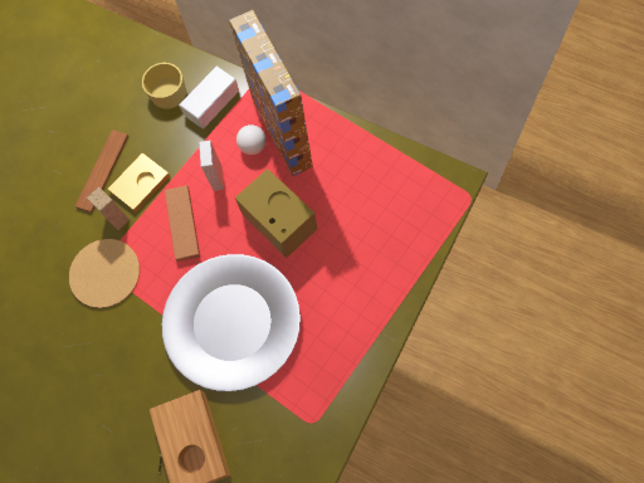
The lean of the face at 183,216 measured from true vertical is 90°.
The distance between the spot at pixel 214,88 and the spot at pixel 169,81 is 3.6 inches.
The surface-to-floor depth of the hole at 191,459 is 1.1 inches.
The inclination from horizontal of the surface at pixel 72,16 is 0°.
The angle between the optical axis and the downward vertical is 20°.
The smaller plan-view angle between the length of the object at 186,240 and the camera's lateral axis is 78°.
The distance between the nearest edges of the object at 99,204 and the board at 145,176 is 0.4 inches.
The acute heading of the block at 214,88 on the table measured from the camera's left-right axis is 51°.
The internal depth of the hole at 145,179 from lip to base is 0.3 inches.
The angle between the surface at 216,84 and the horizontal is 1°.
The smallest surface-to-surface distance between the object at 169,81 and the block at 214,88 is 0.7 inches.
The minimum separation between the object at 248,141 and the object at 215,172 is 1.3 inches.
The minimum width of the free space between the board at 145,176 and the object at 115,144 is 0.4 inches.
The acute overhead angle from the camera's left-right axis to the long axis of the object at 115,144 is 71°.
